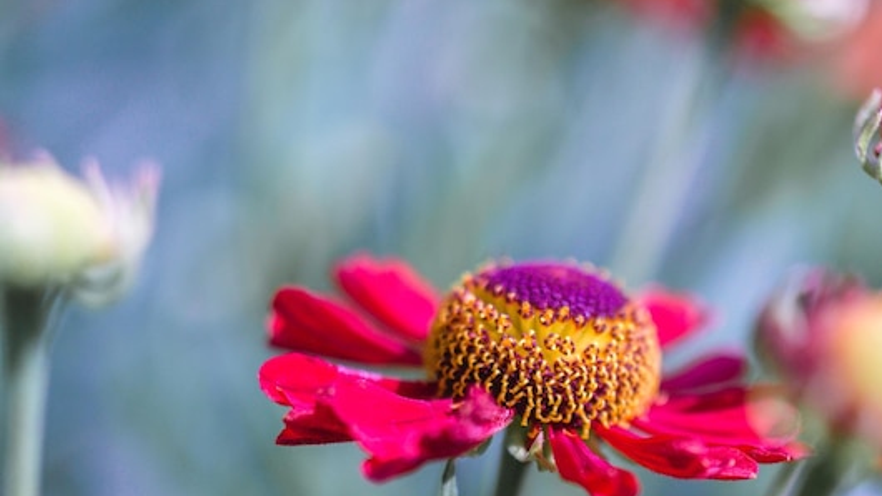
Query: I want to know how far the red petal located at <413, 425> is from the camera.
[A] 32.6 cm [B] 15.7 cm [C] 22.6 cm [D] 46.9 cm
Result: B
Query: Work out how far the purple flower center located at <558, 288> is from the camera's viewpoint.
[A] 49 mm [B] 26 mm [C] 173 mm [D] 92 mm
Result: C
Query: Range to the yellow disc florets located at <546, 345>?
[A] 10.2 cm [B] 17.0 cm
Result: B
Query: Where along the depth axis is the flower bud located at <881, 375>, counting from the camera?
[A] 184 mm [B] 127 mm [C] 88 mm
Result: B
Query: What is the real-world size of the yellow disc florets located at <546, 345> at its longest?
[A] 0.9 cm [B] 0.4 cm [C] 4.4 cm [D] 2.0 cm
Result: D
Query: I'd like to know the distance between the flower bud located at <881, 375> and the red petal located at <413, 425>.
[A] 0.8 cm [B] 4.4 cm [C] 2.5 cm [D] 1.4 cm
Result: B
